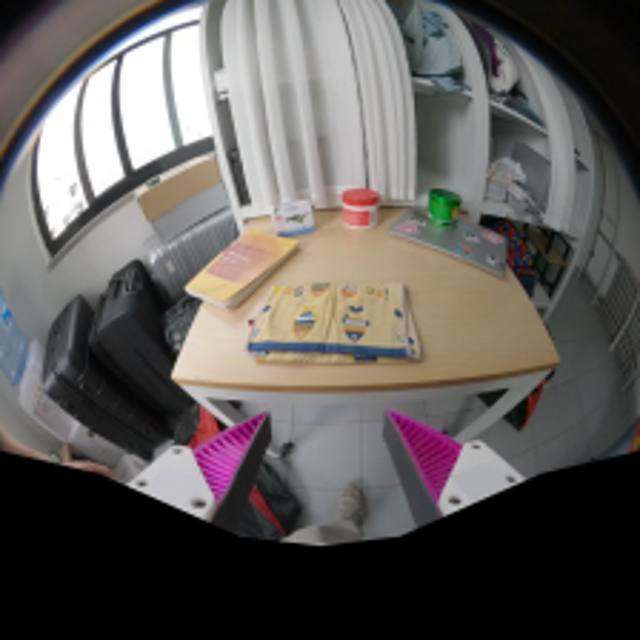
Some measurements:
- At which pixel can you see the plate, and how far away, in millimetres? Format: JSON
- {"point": null, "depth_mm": null}
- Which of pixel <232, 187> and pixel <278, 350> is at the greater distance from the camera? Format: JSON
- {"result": "pixel <232, 187>"}
